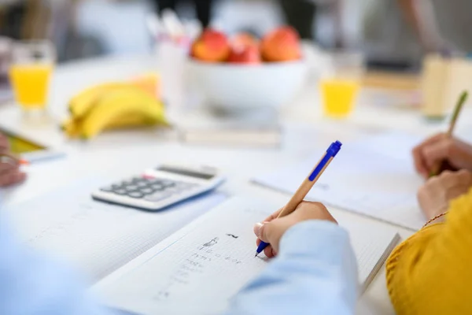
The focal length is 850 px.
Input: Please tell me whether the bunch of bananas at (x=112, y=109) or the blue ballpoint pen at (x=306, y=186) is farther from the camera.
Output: the bunch of bananas
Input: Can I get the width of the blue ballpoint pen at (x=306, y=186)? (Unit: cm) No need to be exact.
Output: 1 cm
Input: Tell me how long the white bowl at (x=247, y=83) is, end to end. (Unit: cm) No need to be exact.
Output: 19 cm
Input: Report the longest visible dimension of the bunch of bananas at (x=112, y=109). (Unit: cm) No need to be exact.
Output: 16 cm
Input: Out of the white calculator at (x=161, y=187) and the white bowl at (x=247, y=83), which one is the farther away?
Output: the white bowl
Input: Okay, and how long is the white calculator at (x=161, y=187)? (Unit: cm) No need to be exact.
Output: 16 cm
